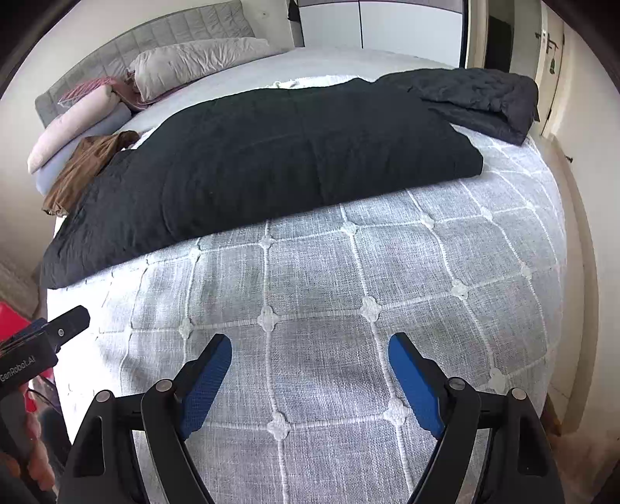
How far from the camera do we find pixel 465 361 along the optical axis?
0.375 ft

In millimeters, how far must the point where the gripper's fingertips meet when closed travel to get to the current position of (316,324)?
17

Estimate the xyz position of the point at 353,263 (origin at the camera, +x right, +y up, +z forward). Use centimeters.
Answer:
(3.0, 0.4, 16.8)

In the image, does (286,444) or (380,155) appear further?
(380,155)

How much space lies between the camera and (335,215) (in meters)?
0.199

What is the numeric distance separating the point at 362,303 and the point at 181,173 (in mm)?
190

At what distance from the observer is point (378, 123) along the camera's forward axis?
0.663ft

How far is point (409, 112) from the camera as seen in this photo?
21.0cm

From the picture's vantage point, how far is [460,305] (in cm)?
13.4

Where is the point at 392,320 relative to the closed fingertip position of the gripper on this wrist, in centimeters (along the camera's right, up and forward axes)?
(5.0, 0.4, 1.1)

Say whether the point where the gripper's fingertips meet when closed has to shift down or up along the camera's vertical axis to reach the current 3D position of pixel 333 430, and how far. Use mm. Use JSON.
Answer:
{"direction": "down", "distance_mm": 52}

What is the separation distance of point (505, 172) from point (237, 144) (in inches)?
12.26

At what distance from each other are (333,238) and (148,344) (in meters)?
0.170

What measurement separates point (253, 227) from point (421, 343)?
0.526 ft

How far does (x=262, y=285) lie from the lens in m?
0.167

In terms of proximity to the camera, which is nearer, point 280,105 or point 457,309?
point 457,309

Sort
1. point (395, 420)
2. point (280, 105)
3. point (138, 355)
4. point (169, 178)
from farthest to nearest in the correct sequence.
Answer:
1. point (280, 105)
2. point (169, 178)
3. point (138, 355)
4. point (395, 420)

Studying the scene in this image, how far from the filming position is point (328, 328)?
0.144 metres

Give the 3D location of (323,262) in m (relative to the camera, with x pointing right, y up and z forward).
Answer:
(0.009, 0.005, 0.172)

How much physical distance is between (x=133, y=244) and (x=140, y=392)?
0.443ft

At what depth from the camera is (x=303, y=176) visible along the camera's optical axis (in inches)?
7.02

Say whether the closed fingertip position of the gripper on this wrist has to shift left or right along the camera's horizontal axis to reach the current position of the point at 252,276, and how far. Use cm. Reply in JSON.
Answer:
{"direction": "left", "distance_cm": 4.4}

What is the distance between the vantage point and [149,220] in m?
0.177

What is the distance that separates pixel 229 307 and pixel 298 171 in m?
0.115

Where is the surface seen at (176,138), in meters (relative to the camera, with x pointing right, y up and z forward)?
(-0.177, 0.173, 0.243)

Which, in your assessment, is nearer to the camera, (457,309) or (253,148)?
(457,309)

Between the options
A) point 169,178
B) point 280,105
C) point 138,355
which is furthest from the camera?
point 280,105
